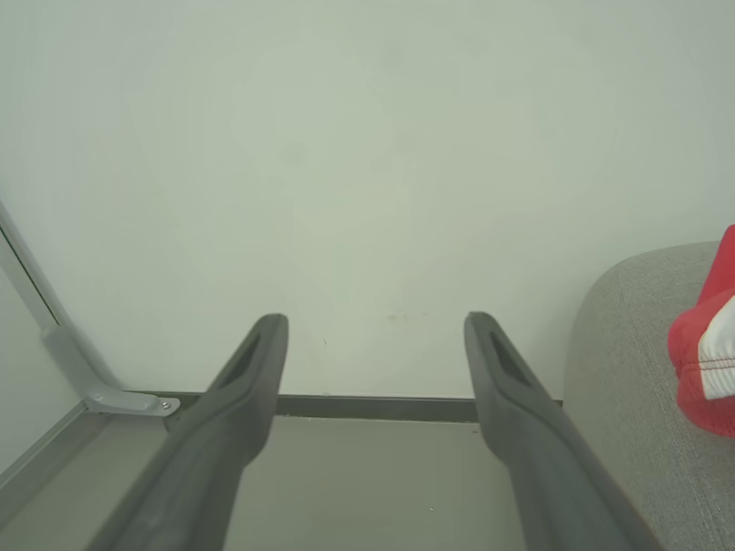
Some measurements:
### From the camera's viewpoint, is the spot at pixel (671, 338) closer in than the spot at pixel (126, 214)?
Yep.

### From where the camera sits, does the spot at pixel (249, 109) lie nearer than the spot at pixel (69, 400)?
Yep.

### Quick one: the spot at pixel (438, 55) nearer the lens than the spot at pixel (379, 508)?
Yep.

### What's the depth of the spot at pixel (404, 525) in this frame (cm)? Digits only.
57.7

### Could you work out the distance between the spot at pixel (69, 400) and the spot at pixel (249, 109) (cm)? Digits only.
65.8

